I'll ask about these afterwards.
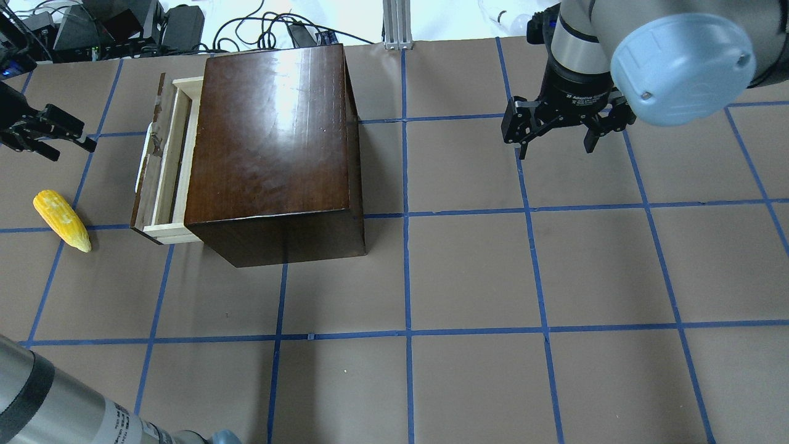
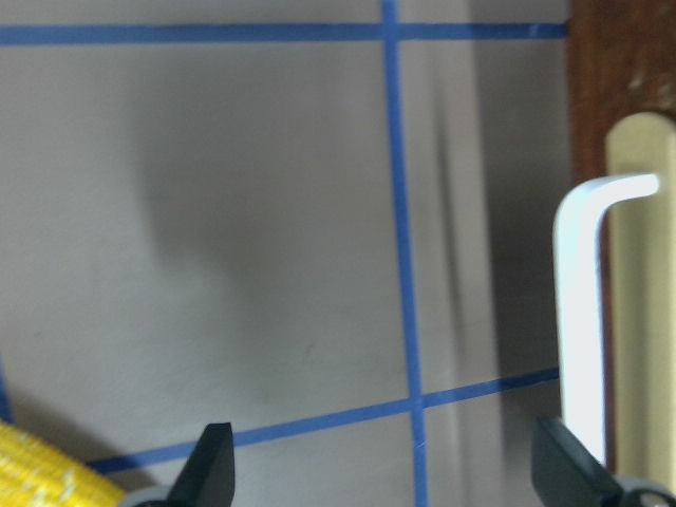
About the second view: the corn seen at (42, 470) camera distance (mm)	270
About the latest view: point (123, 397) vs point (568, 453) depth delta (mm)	180
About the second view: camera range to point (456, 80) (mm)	314
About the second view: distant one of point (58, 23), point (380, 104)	point (380, 104)
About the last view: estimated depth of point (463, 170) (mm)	328
